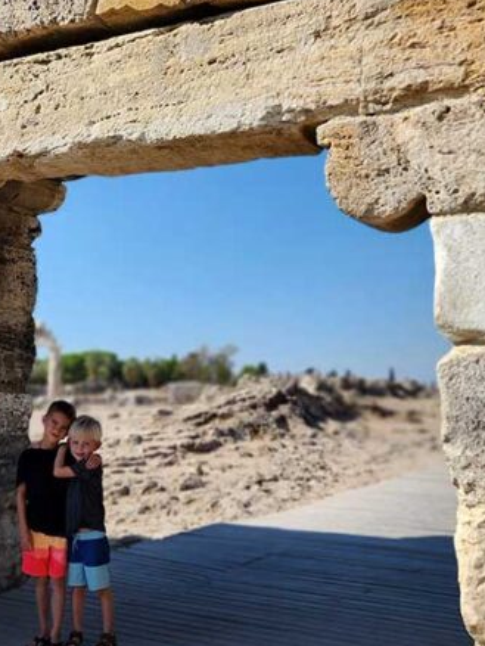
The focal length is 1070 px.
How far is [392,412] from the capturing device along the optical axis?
20.5m

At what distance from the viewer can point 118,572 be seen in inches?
236

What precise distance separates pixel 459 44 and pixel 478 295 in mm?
696

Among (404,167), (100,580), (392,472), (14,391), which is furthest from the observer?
(392,472)

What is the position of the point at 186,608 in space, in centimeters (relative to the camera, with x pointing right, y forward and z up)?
(-27, 510, -129)

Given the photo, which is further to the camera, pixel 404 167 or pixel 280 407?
pixel 280 407

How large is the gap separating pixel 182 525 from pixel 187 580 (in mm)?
2606

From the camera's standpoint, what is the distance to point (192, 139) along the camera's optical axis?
10.9 feet

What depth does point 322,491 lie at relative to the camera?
10.9m

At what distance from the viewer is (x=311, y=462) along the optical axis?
42.2ft

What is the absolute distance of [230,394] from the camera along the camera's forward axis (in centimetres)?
1605

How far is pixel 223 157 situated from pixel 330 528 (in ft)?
15.6

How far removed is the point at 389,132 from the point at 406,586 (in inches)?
124

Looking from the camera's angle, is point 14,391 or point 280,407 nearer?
point 14,391

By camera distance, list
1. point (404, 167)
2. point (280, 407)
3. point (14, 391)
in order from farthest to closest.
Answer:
1. point (280, 407)
2. point (14, 391)
3. point (404, 167)

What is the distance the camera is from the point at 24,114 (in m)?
3.59

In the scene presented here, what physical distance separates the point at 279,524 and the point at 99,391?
55.4 ft

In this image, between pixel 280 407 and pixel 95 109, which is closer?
pixel 95 109

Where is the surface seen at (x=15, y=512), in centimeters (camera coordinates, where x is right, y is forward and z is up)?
(-110, 524, -91)

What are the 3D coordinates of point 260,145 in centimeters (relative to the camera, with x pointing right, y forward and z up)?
(6, 336, 56)

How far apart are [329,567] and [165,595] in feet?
3.68

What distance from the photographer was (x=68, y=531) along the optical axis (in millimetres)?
4426

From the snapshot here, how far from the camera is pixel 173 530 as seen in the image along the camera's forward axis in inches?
317
